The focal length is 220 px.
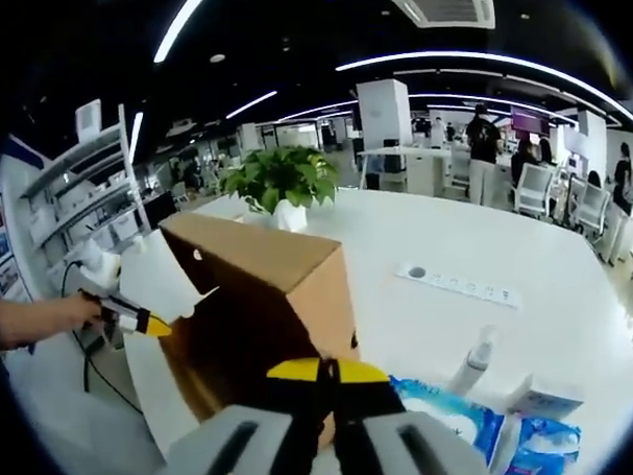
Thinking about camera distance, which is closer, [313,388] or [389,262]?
[313,388]

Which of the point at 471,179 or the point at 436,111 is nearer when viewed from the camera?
the point at 471,179

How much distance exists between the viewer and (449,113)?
486.4cm

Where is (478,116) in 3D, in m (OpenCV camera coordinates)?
(1.880, -1.502, 1.797)

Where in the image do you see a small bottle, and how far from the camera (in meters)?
[477, 361], 0.157 meters

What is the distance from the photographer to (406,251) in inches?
21.27

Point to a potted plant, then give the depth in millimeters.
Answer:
(282, 184), 635 millimeters

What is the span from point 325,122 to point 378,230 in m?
6.413

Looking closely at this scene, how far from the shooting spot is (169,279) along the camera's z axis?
0.609 meters

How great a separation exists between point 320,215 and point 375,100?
206.99 inches

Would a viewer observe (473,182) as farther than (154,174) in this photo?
No

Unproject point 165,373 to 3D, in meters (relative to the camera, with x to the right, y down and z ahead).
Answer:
(-0.296, 0.250, 0.287)

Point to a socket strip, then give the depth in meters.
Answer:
[459, 283], 0.388 meters

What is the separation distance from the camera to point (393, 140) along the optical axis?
4.824 metres

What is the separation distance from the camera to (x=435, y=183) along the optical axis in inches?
108.44

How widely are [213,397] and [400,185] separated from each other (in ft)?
14.413

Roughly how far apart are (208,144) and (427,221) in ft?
22.280

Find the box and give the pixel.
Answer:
(256, 299)

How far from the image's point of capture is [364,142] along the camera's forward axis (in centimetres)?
529.1

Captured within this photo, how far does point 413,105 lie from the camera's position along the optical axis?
5441mm

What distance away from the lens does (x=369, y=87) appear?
4538 millimetres
